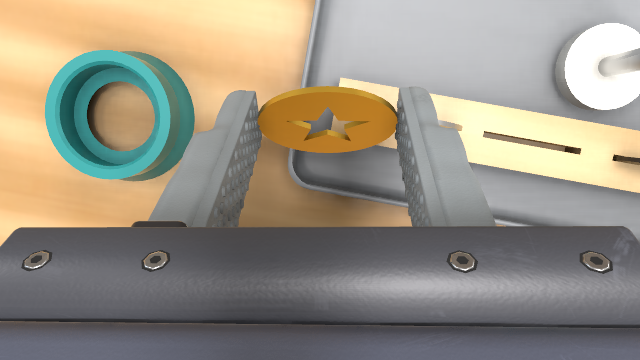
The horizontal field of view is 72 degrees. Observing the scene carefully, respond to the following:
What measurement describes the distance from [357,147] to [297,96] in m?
0.047

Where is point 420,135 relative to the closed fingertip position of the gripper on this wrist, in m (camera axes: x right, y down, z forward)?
(0.026, 0.012, -0.034)

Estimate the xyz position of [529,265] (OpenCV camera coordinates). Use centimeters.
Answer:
(3.3, 1.3, 7.0)

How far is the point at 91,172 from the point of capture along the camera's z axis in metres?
0.231

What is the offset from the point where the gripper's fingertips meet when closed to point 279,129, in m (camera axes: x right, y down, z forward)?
(-0.018, 0.006, 0.001)

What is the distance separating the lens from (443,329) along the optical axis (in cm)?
6.2

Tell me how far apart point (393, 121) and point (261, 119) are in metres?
0.046

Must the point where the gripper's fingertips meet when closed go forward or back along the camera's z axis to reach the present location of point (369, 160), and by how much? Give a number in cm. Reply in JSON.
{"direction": "forward", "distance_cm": 8.3}

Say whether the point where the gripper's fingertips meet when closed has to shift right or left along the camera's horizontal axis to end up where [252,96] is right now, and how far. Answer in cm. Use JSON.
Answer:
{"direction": "left", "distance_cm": 2.6}

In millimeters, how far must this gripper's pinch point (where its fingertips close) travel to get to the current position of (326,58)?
89

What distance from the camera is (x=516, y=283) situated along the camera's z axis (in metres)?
0.067

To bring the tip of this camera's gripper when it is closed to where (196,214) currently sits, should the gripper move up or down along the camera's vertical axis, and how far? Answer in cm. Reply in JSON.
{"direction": "down", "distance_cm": 3.3}

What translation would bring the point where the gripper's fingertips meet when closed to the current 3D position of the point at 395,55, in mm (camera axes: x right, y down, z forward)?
(38, -43, 77)

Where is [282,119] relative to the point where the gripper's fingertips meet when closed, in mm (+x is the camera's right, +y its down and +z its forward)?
(-16, 3, -7)

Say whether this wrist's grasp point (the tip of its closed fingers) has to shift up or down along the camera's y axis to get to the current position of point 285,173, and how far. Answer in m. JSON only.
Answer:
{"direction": "down", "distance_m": 0.021}

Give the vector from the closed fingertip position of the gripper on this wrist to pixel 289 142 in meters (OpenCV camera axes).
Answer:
(-0.015, 0.010, 0.012)

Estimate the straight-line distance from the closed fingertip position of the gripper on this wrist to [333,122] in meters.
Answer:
0.063

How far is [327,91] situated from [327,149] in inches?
1.83

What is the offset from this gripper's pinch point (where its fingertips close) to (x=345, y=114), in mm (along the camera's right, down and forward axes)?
(6, 2, -11)

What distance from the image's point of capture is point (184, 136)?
24.6 centimetres
